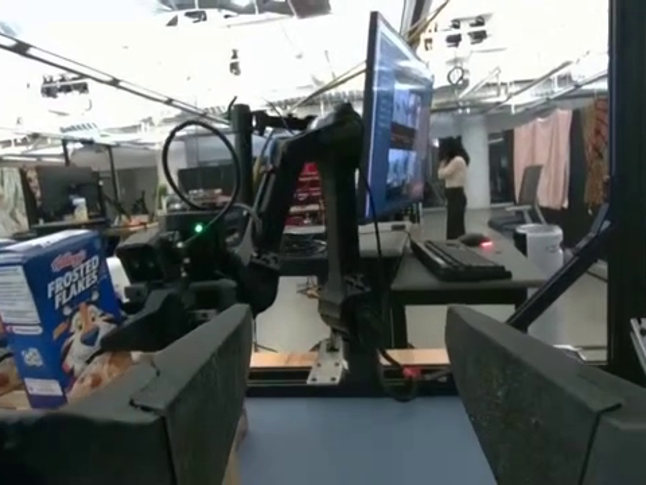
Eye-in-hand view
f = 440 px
[INFO] 3D distance between pixel (377, 144) and pixel (591, 314): 120.2 inches
[INFO] pixel (277, 385) depth from viewpoint: 27.7 inches
[INFO] pixel (216, 399) vs pixel (386, 279) closest: Pixel (216, 399)
[INFO] Distance (pixel (386, 279), pixel (277, 385)): 20.6 inches
[INFO] straight-line distance pixel (504, 167) to pixel (216, 399): 194.0 inches
[INFO] pixel (549, 179) range from camera: 169.3 inches
[INFO] pixel (504, 167) depth beyond pixel (591, 314): 49.7 inches
